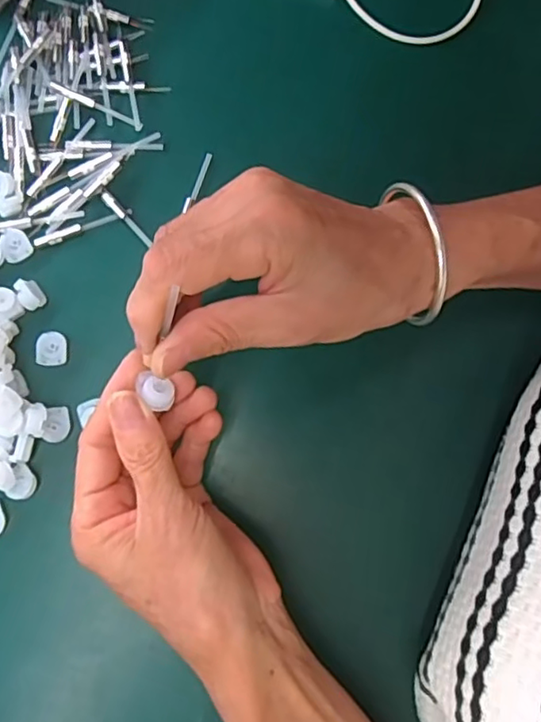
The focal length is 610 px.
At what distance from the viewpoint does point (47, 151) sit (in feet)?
1.131

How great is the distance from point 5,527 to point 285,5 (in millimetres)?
359

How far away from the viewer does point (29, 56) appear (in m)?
0.343

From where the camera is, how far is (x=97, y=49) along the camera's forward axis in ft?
1.146

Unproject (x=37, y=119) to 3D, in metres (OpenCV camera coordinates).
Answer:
(-0.146, -0.151, 0.351)

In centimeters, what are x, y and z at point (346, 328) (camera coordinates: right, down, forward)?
(2.9, -1.4, 24.2)

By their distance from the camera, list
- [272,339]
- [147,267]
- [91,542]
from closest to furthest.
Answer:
[147,267] < [272,339] < [91,542]

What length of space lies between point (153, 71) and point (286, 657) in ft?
1.081

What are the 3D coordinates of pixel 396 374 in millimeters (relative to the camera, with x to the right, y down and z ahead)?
(69, 5, 353)

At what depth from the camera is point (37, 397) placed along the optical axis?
0.332m

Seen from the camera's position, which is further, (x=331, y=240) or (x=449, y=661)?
(x=449, y=661)

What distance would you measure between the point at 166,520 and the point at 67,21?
31.1cm

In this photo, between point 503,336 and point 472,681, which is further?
point 503,336

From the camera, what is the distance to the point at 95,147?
0.349 meters

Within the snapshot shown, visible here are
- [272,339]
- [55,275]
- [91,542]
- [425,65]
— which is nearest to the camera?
[272,339]

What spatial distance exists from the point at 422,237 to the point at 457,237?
1.8 cm

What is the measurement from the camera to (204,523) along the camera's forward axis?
25.8cm

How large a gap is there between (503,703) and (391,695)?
3.93 inches

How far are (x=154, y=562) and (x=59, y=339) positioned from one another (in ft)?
0.472

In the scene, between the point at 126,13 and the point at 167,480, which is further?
the point at 126,13

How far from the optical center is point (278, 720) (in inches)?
10.41

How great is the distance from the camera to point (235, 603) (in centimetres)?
25.4

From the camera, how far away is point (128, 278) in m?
0.343
